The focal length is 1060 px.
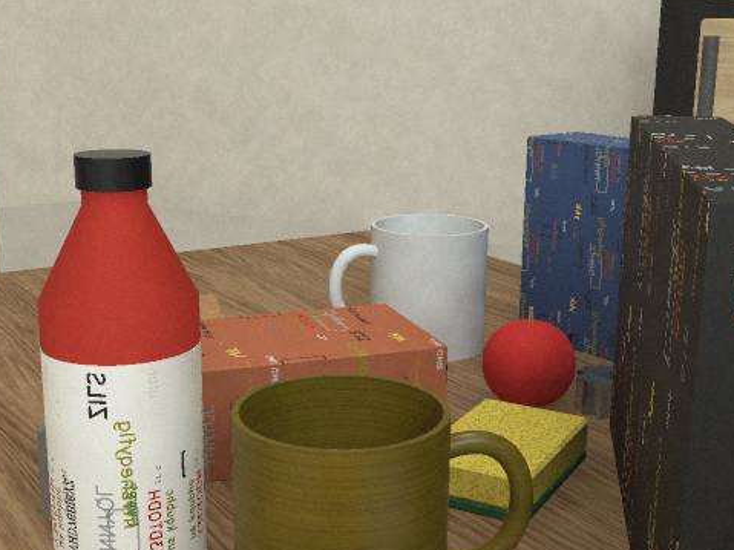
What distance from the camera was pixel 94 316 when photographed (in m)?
0.404

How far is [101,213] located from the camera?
413 millimetres

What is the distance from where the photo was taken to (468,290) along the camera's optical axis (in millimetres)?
780

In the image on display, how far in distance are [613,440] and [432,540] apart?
0.243 metres

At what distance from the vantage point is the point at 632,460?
51.8 cm

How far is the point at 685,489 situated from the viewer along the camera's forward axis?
1.145ft

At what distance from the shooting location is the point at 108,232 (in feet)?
1.351

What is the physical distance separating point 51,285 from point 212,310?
34.6 cm

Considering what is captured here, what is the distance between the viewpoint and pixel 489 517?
21.21 inches

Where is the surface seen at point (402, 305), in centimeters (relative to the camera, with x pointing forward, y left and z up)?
(77.9, -2.6, -2.2)

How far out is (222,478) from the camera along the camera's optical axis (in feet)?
1.897

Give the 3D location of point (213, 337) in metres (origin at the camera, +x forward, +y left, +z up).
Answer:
(0.618, 0.089, -0.037)
